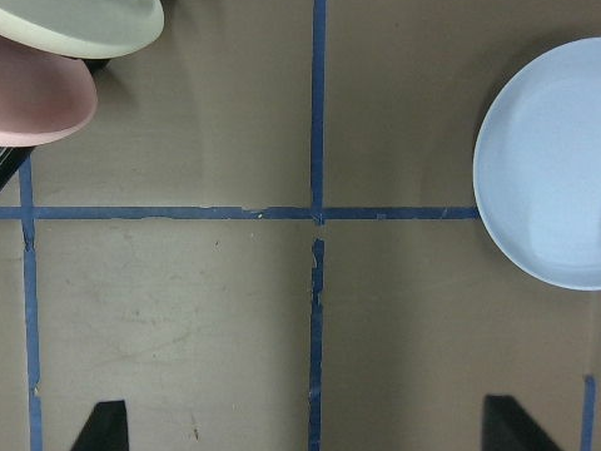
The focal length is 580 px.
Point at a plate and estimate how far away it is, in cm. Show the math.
Position in the image: (565, 139)
Edges: (562, 45), (562, 286)
Span in pixels = 286 − 45 = 241 px
Actual span ≈ 19.1 cm
Distance = focal length × actual span / span in pixels = 580 × 19.1 / 241 = 46.0 cm
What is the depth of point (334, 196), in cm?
48.3
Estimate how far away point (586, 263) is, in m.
0.48
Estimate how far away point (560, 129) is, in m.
0.47
